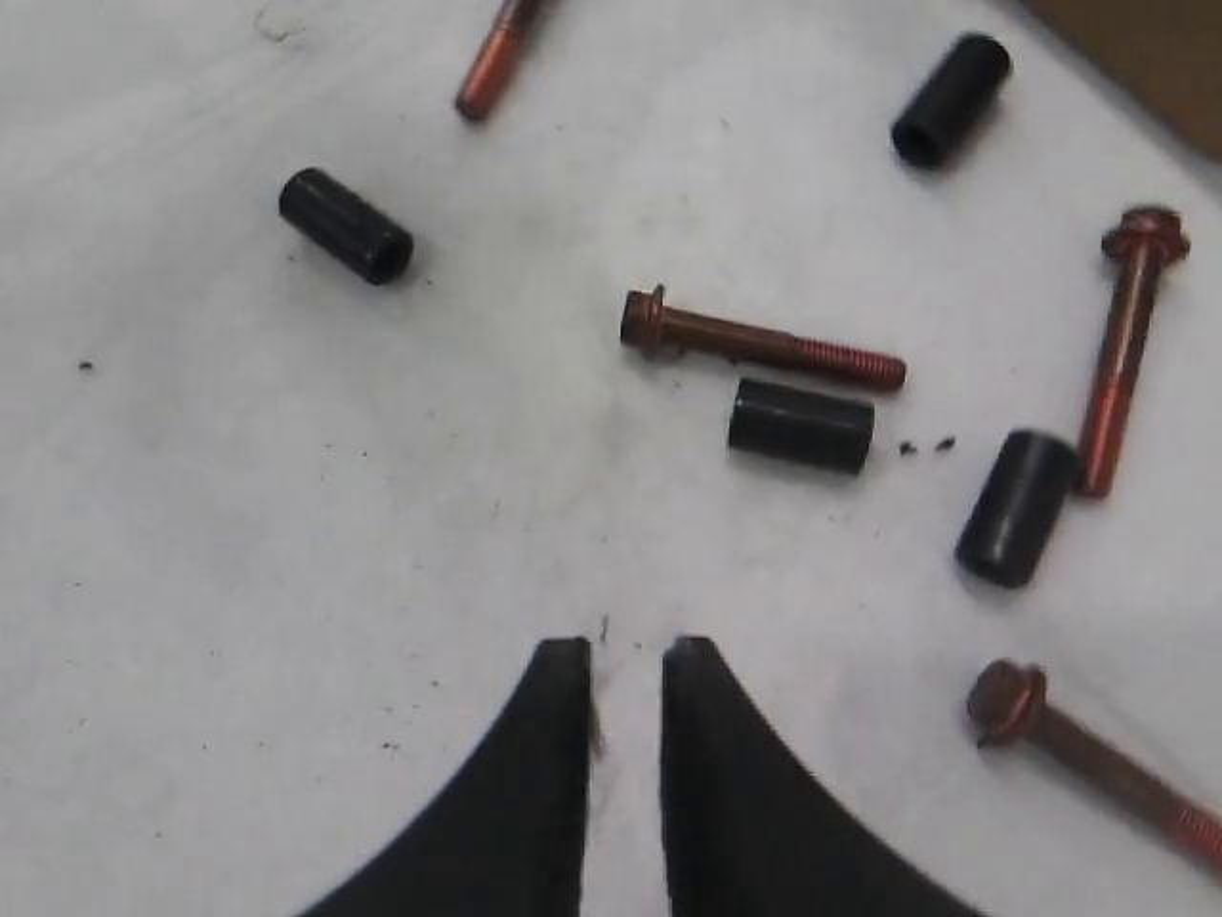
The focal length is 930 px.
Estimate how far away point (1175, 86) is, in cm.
25.3
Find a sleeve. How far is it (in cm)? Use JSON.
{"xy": [802, 423], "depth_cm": 22.4}
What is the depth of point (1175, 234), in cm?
23.6
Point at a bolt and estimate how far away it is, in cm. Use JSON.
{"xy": [764, 344], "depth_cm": 23.7}
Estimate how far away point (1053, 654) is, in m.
0.226
